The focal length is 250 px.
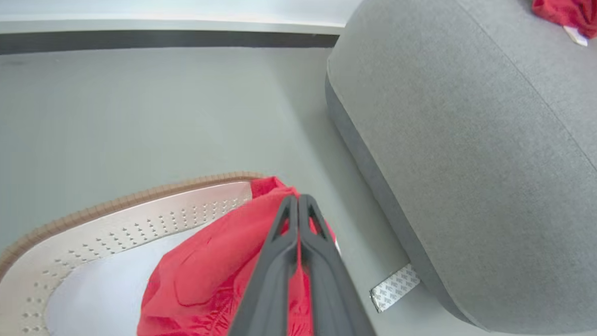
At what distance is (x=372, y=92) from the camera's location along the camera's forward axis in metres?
0.405

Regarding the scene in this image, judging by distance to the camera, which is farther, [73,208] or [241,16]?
[241,16]

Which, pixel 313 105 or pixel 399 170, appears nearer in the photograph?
pixel 399 170

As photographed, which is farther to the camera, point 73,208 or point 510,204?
point 73,208

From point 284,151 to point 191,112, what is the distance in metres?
0.206

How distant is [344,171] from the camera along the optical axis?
0.572 metres

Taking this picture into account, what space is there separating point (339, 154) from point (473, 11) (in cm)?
34.2

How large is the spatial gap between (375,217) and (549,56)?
37.1 cm

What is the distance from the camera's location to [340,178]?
1.831 feet

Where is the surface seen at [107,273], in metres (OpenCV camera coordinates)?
(-0.233, 0.129, 0.280)

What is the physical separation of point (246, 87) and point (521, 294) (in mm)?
604

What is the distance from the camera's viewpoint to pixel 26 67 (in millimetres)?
415

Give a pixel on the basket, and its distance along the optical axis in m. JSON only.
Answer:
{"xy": [120, 223], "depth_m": 0.252}

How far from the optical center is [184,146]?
0.459m

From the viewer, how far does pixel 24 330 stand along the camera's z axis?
0.655ft

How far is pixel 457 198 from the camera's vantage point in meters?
0.324

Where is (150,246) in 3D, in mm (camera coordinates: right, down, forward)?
(-199, 106, 315)

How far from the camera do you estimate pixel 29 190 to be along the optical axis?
13.10 inches
